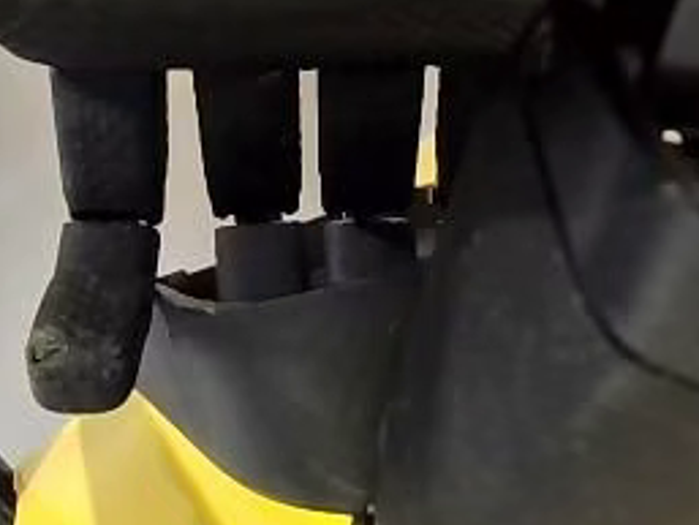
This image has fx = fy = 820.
<question>How far back from the lens is the point at x=458, y=379? No need to be exact. Use a full sentence.</question>
<answer>The camera is separated from the point at x=458, y=379 by 8 centimetres.</answer>
<question>Can you tell if the point at x=450, y=490 is more than 5.8 centimetres away from the camera?</question>
<answer>yes</answer>
<question>Depth to the point at x=504, y=197, please. No need to be exact. Use a full sentence.</question>
<answer>The point at x=504, y=197 lies at roughly 7 centimetres from the camera.</answer>
<question>how far is it the point at x=480, y=164 to the point at x=458, y=379
No need to be exact. Use a full sentence.</question>
<answer>Going straight from the point at x=480, y=164 to the point at x=458, y=379 covers 2 centimetres.</answer>
